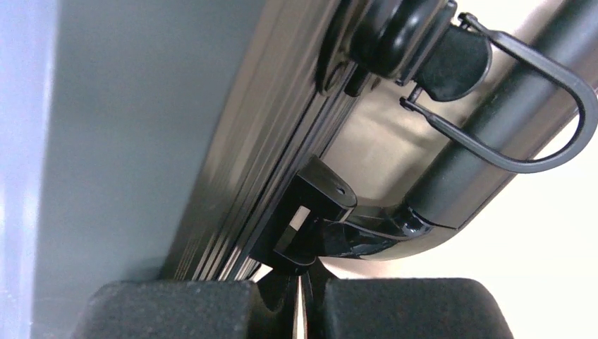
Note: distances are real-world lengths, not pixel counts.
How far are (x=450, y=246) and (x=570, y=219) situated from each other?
5.6cm

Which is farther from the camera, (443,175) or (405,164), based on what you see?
(405,164)

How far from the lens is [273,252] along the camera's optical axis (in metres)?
0.129

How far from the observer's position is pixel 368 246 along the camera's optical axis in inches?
5.54

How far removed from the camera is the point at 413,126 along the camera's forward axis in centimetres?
15.9

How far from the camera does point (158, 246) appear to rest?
6.0 cm

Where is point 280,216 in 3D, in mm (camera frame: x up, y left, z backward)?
(-18, 10, -128)

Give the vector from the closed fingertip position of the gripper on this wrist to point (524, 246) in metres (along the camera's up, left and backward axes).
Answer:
(-0.002, -0.117, -0.012)

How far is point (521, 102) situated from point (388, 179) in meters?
0.075

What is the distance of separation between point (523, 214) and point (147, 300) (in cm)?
17.6

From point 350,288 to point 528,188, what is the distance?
15.4 centimetres

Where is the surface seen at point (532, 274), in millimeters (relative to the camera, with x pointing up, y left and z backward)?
(-54, -122, -161)

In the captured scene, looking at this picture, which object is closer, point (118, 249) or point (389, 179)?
point (118, 249)

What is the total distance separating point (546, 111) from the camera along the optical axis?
10.7 cm

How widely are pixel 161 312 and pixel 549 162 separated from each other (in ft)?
0.412

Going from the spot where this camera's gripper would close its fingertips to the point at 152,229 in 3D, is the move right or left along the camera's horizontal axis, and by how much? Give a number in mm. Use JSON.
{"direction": "left", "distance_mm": 26}

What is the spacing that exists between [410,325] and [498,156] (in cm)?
10.3

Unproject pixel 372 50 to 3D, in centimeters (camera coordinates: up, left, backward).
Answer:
(3.0, -1.7, -7.5)

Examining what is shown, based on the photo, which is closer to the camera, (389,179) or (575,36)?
(575,36)

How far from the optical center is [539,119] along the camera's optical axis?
0.355ft

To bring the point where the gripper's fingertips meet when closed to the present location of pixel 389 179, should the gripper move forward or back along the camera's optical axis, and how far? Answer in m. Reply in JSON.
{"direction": "forward", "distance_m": 0.024}

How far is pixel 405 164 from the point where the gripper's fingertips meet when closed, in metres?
0.073

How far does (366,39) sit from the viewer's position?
7.5 centimetres

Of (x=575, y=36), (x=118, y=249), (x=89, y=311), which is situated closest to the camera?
(x=89, y=311)

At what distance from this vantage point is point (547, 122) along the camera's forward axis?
10.9 cm

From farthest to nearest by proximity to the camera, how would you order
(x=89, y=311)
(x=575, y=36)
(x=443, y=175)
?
(x=443, y=175), (x=575, y=36), (x=89, y=311)

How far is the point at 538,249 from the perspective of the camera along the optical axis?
15.7 cm
